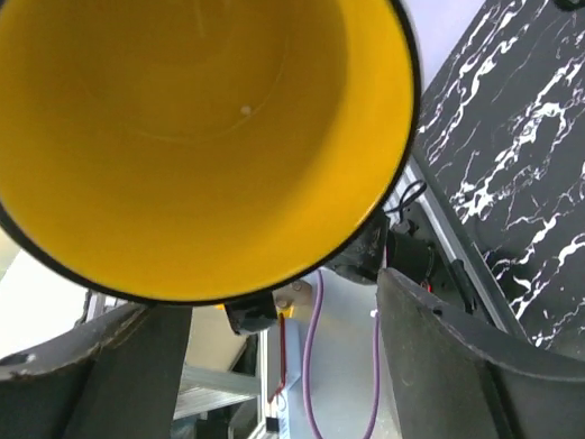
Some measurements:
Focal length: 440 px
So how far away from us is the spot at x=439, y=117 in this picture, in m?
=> 0.623 m
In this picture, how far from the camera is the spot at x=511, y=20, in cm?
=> 53.7 cm
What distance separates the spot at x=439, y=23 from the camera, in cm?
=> 63.9 cm
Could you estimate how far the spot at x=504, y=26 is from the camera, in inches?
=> 21.4 in
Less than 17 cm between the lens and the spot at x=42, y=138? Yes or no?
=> yes
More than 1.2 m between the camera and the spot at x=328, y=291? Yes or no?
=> no
